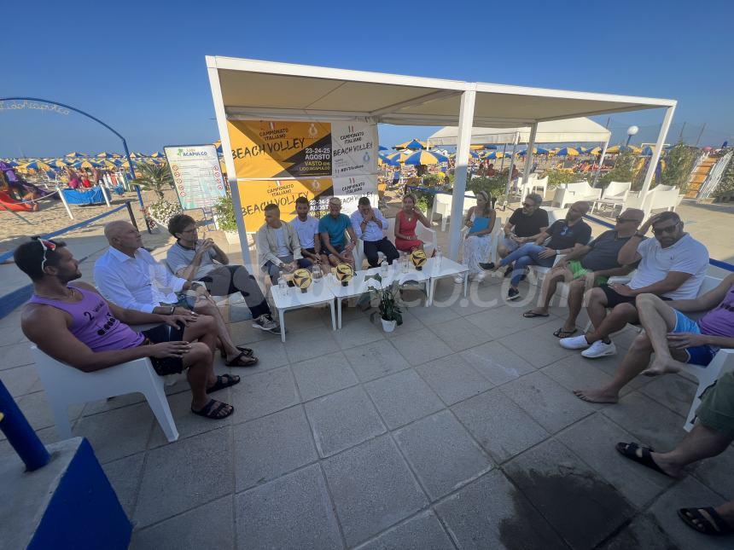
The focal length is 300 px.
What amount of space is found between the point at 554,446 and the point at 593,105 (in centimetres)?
545

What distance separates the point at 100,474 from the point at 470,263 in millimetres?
4236

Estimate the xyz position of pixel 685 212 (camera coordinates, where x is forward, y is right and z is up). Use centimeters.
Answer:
(840, 887, 173)

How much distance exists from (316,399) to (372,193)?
15.9ft

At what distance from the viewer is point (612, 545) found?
145 centimetres

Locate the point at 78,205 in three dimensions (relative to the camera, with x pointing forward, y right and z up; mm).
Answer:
(11547, -11026, 2679)

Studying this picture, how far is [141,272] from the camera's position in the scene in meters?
2.46

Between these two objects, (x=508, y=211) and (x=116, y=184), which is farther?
(x=116, y=184)

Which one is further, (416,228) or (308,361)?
(416,228)

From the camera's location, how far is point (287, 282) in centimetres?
326

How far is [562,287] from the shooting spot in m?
3.59

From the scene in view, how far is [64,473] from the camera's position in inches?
42.6

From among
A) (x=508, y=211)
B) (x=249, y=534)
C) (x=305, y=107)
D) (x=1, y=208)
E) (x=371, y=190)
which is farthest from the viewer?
(x=1, y=208)

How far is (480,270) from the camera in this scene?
4395 millimetres

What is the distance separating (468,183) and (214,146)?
7.19m

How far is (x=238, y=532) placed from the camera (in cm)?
151

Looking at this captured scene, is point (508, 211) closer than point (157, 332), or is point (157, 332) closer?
point (157, 332)

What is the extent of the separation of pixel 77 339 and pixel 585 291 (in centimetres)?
411

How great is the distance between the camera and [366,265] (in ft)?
15.7

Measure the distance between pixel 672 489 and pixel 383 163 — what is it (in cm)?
1563

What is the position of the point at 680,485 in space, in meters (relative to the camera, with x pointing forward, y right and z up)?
(1.70, 1.77, -1.19)

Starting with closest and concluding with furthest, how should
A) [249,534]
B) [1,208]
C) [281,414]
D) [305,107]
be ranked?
[249,534] → [281,414] → [305,107] → [1,208]

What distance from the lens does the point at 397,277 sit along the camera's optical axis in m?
3.49
